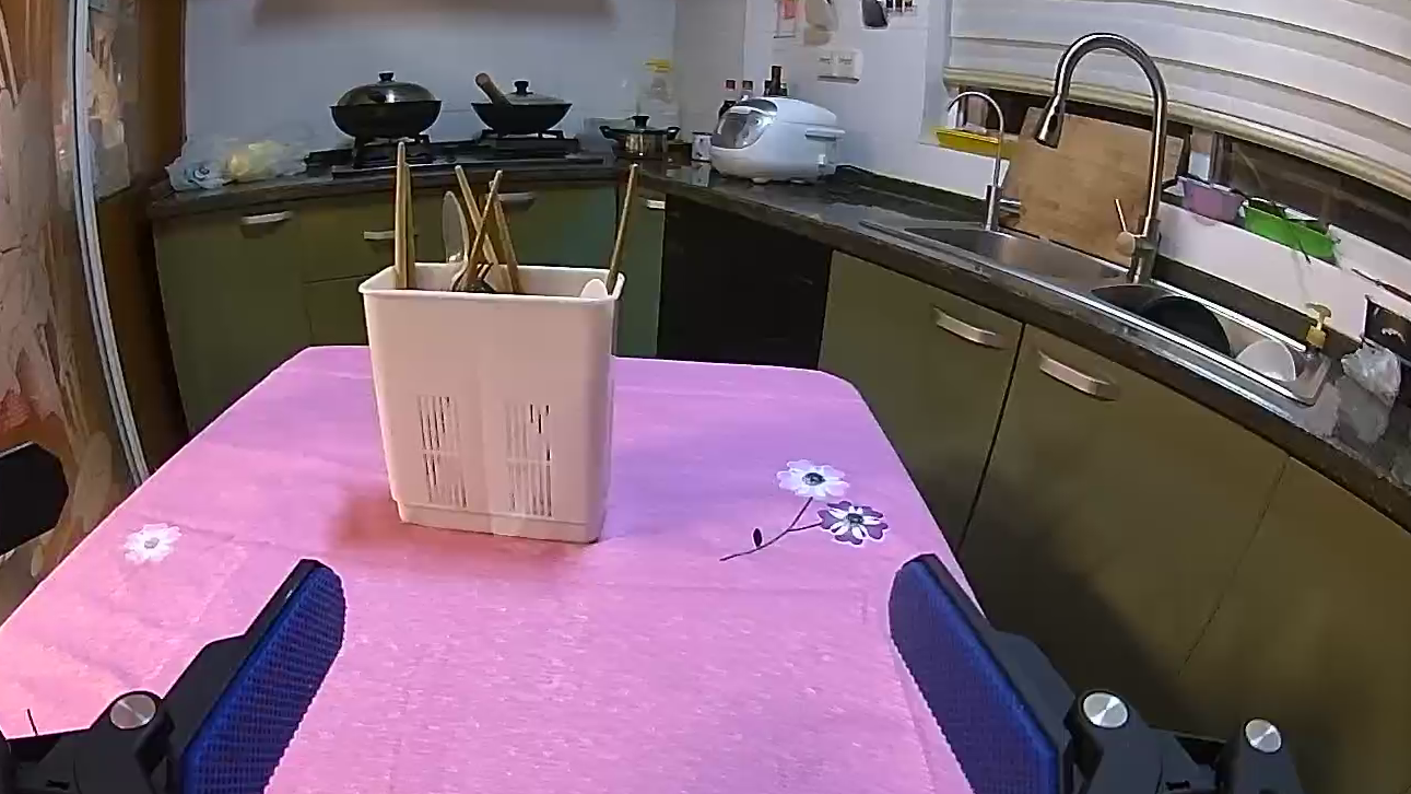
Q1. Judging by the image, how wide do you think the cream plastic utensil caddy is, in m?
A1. Roughly 0.138 meters.

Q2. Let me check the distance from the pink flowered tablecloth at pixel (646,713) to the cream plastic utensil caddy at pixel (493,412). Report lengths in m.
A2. Roughly 0.182 meters.

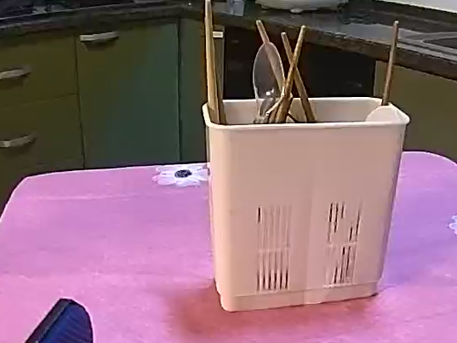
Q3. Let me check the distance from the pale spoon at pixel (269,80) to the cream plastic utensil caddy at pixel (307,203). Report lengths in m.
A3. Roughly 0.094 meters.

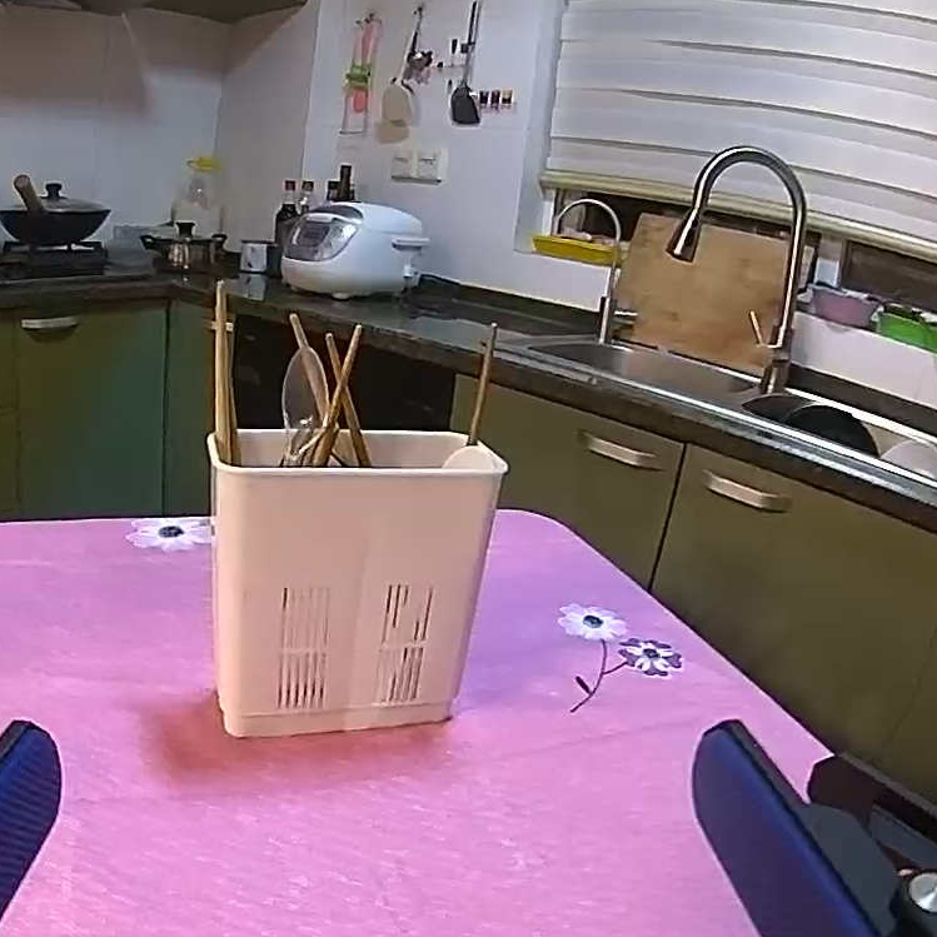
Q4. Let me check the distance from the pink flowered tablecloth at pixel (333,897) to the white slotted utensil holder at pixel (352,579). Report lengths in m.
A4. Roughly 0.154 meters.

